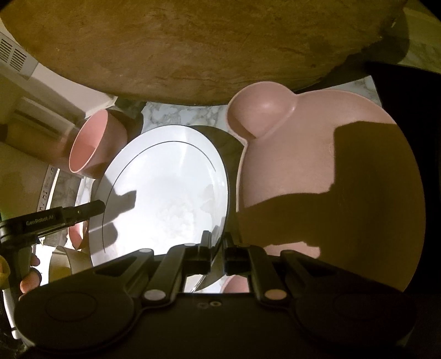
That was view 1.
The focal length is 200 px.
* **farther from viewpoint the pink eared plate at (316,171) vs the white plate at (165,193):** The white plate.
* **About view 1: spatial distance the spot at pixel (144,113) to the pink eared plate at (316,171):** 10.8 inches.
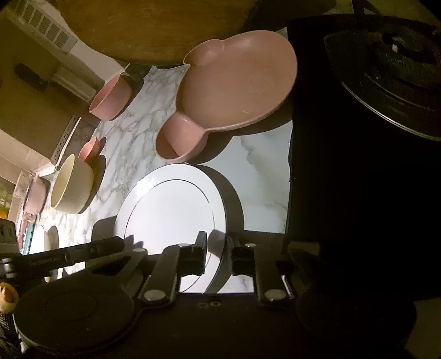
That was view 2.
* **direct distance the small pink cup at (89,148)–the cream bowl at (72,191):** 6.1 inches.
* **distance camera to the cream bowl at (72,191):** 11.2 inches.
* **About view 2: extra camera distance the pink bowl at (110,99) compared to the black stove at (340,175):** 8.6 inches.
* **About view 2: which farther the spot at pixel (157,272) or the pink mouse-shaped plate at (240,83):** The pink mouse-shaped plate at (240,83).
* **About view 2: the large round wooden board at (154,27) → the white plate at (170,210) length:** 12.1 inches.
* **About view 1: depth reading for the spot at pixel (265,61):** 6.3 inches.
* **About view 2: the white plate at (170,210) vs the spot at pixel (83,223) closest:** The white plate at (170,210).
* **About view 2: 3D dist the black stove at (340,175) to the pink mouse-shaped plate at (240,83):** 7.0 inches.
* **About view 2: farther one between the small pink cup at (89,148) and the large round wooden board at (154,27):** The small pink cup.
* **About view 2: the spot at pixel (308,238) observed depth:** 5.3 inches.
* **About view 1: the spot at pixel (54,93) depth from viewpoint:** 9.7 inches.
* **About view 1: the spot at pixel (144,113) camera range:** 12.2 inches.
